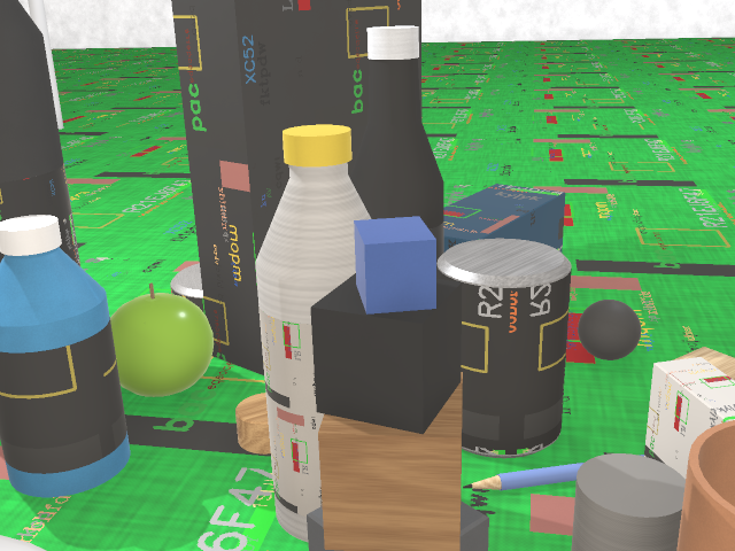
Prompt: What's the distance from my viewpoint to the block at 386,358?
Response: The block at 386,358 sits about 10.9 inches away.

Prompt: How far away from the viewer does the cube at 392,483 sit?
Response: Roughly 11.4 inches from the viewpoint.

Prompt: How much deeper does the can at 510,342 sit in the image than point 366,423?
Response: Close to 5.1 inches.

Prompt: Report the depth value at point 496,125.
Response: 59.0 inches from the camera.

